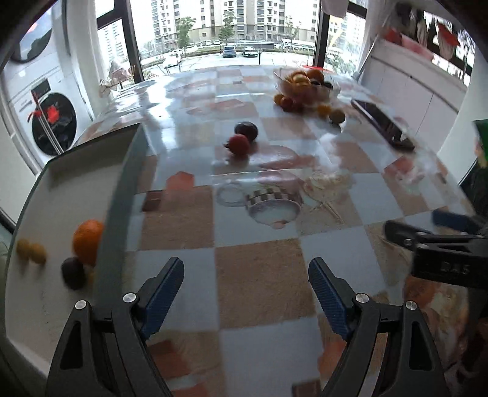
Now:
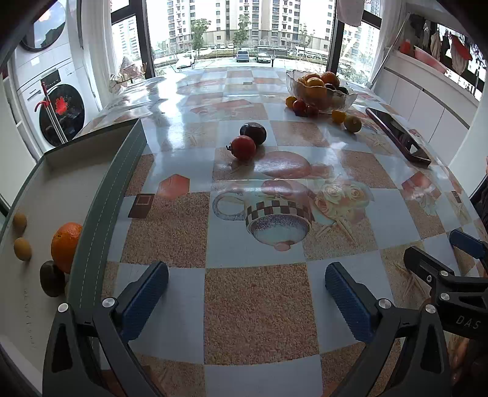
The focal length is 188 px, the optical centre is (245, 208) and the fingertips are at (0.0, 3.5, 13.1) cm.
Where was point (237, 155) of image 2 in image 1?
[233, 152]
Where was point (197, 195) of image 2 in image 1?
[201, 188]
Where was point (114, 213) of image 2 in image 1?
[128, 209]
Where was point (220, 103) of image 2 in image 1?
[213, 103]
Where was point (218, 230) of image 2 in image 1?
[222, 216]
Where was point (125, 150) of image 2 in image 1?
[132, 153]
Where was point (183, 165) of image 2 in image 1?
[185, 163]
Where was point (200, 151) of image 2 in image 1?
[199, 149]
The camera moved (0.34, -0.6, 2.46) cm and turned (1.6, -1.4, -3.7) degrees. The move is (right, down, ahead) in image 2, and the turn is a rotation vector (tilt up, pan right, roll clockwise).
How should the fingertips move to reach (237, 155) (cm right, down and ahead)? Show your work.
Same point in image 1: (233, 152)
Lens distortion: small
Without the rotation = (233, 152) rotated by (-1.6, 1.4, 3.7) degrees = (241, 157)
Parallax in x = 241 - 237 = 4 px, too small to triangulate
Depth by eye ≈ 16.8 cm
Right of the camera ≈ -0.8 cm
Down from the camera ≈ -4.9 cm
From the fingertips = (right, down, depth) - fingertips = (-0.8, -4.9, 16.8) - (0.0, 3.5, 13.1) = (-0.8, -8.4, 3.7) cm
Would the fingertips close on that exact spot? no
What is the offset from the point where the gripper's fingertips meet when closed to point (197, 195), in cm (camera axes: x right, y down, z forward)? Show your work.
Same point in image 1: (201, 188)
Lens distortion: small
Without the rotation = (201, 188) rotated by (-1.6, 1.4, 3.7) degrees = (207, 191)
Parallax in x = 207 - 197 = 10 px
Pixels from centre = 207 - 245 = -38 px
Depth = (focal length × move right - pixels from centre × move ahead) / parallax = (188 × 0.34 - (-38) × 2.46) / 10 = (63.92 - (-93.48)) / 10 = 157.4 / 10 = 15.7 cm
Right of the camera = (x - centre x) × depth / focal length = (197 - 245) × 15.7 / 188 = -4.0 cm
Down from the camera = (y - centre y) × depth / focal length = (195 - 208) × 15.7 / 188 = -1.1 cm
From the fingertips = (right, down, depth) - fingertips = (-4.0, -1.1, 15.7) - (0.0, 3.5, 13.1) = (-4.0, -4.6, 2.6) cm
Would the fingertips close on that exact spot? no
